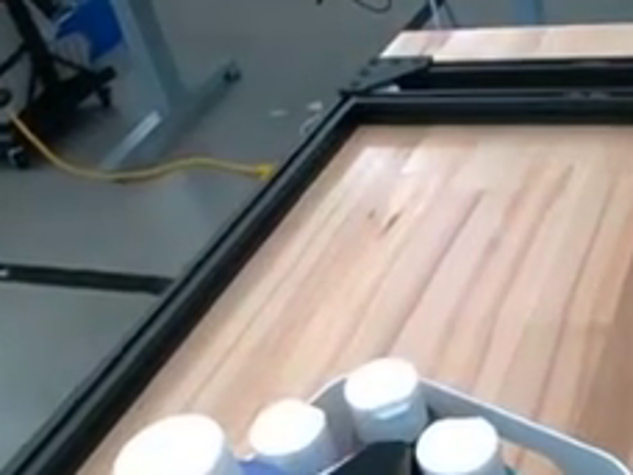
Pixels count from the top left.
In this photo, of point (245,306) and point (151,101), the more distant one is point (151,101).
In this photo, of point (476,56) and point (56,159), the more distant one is point (56,159).
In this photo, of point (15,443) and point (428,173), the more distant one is point (15,443).
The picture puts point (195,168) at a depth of 2.81 meters.
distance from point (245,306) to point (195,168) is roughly 2.27 meters
